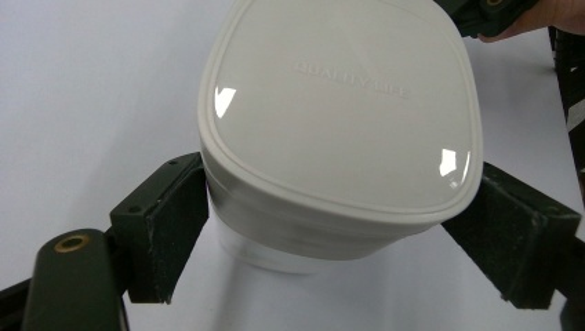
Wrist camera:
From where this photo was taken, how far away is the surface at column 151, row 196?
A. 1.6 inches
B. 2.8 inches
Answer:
B
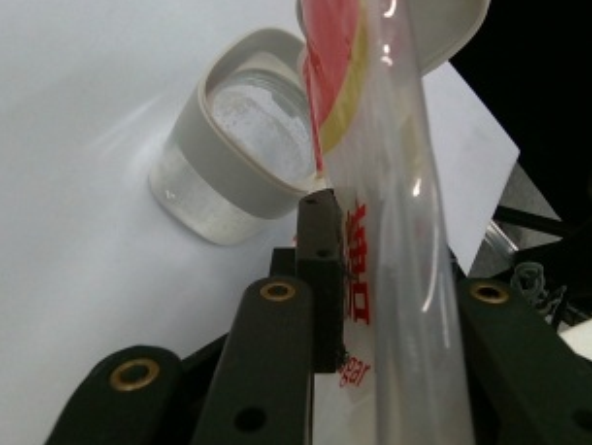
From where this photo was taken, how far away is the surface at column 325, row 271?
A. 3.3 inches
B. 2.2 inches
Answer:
A
